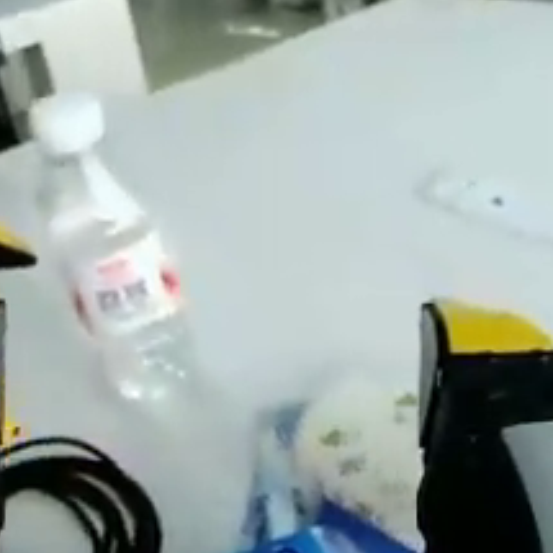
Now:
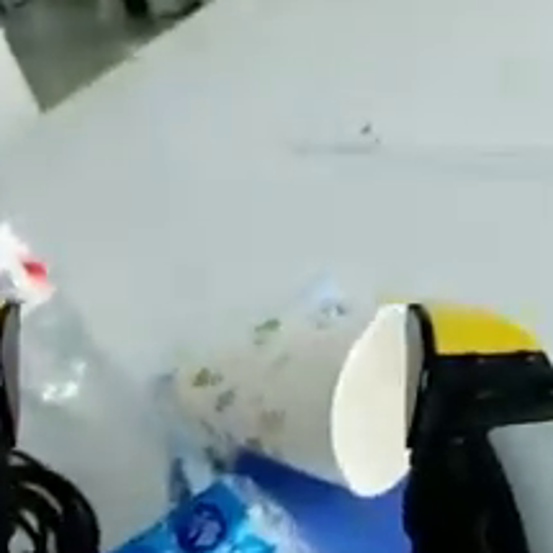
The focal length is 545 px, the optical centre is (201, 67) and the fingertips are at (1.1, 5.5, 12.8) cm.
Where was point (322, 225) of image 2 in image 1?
[437, 286]
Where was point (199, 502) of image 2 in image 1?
[282, 546]
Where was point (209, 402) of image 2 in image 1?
[334, 463]
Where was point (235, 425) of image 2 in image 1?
[350, 489]
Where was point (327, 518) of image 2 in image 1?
out of view
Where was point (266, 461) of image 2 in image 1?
[366, 526]
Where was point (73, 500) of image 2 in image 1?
[141, 508]
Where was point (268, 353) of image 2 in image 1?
[406, 434]
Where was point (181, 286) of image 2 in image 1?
[293, 316]
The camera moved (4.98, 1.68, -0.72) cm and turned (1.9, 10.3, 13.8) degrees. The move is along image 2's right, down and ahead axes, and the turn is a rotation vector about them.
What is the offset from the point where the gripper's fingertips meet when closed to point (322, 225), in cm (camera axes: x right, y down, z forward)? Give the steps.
In image 1: (437, 286)
Lens distortion: too large to triangulate
Depth: about 33.0 cm
Right of the camera: about 7.7 cm
Down from the camera: about 10.0 cm
From the fingertips = (right, down, depth) - fingertips = (7.7, 10.0, 33.0) - (1.1, 5.5, 12.8) = (6.6, 4.5, 20.2) cm
Would closing now pinch that exact spot? no
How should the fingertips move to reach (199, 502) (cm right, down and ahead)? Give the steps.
In image 1: (282, 546)
Lens distortion: too large to triangulate
Depth: about 15.8 cm
Right of the camera: about -0.1 cm
Down from the camera: about 16.6 cm
From the fingertips = (right, down, depth) - fingertips = (-0.1, 16.6, 15.8) - (1.1, 5.5, 12.8) = (-1.2, 11.1, 3.0) cm
Would closing now pinch that exact spot? no
